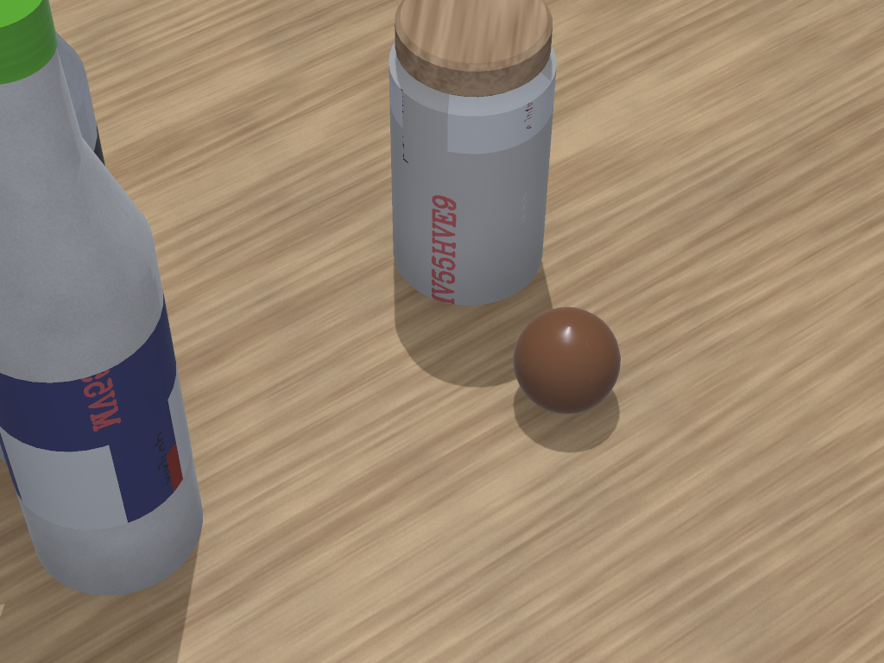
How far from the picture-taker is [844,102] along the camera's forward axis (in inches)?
28.76

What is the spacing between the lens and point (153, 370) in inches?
19.38

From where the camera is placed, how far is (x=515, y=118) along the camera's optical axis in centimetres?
57.1

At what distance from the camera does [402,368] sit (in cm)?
62.5

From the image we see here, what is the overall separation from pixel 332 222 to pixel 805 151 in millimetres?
210

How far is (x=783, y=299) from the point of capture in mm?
650

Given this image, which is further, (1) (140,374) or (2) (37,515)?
(2) (37,515)

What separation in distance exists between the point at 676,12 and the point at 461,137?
241 mm

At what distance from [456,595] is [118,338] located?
160 mm

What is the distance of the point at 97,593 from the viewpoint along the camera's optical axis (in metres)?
0.56

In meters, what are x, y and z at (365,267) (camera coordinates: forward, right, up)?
(0.661, -0.031, 0.026)

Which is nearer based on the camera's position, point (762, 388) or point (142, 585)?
point (142, 585)

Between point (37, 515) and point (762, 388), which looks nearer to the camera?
point (37, 515)

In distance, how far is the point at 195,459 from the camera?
59.6cm

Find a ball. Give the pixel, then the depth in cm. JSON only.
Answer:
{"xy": [566, 360], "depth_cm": 58.2}

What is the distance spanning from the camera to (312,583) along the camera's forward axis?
0.56 metres

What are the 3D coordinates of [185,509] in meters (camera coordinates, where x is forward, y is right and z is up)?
(0.551, -0.087, -0.061)

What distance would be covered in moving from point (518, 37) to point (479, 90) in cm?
2.3
